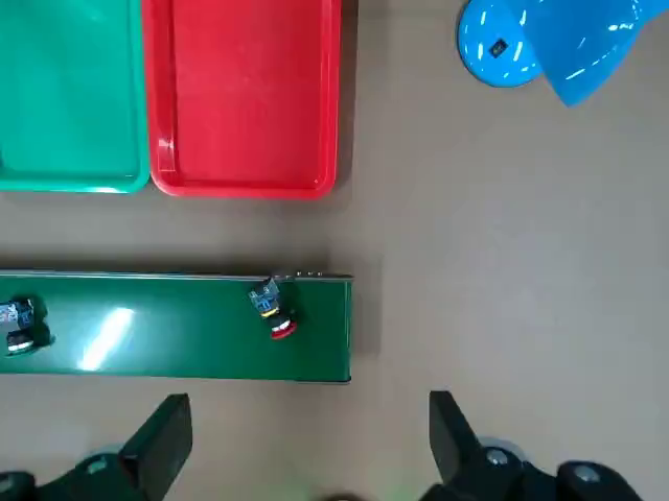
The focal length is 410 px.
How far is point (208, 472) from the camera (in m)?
0.696
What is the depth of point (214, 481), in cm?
69.9
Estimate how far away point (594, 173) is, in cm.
59.1
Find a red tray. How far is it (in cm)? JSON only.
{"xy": [243, 72], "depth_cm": 56.8}
